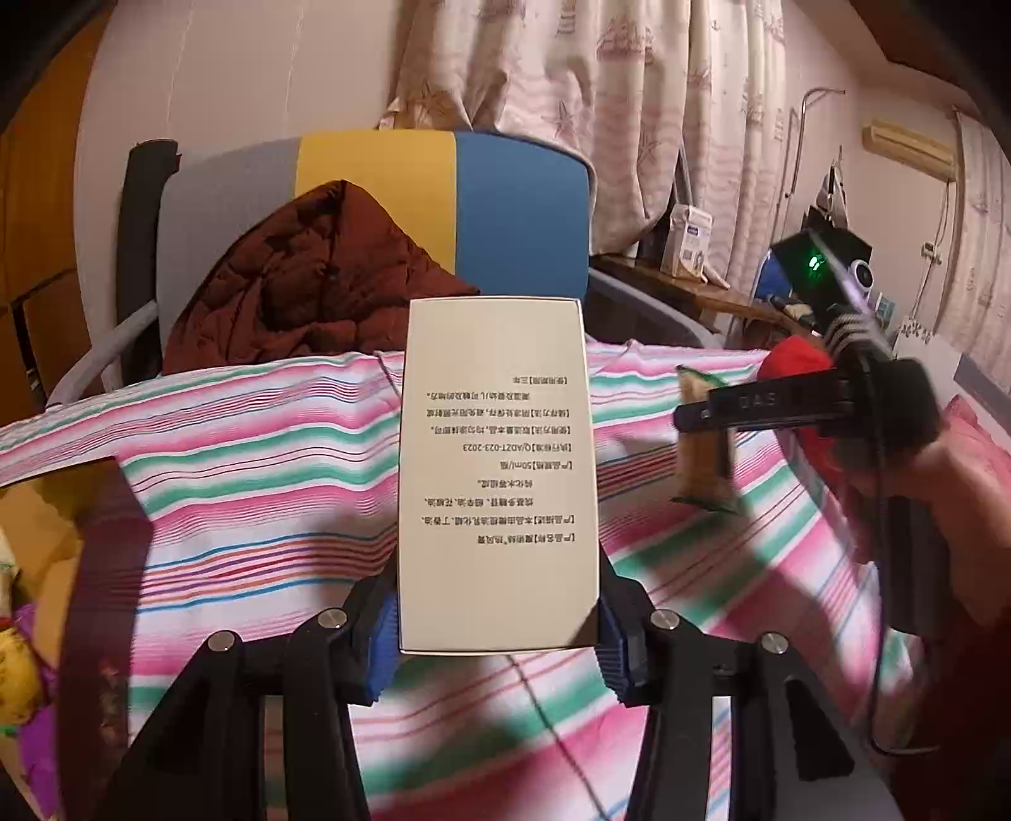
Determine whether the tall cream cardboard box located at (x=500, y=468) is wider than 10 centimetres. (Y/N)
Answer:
N.
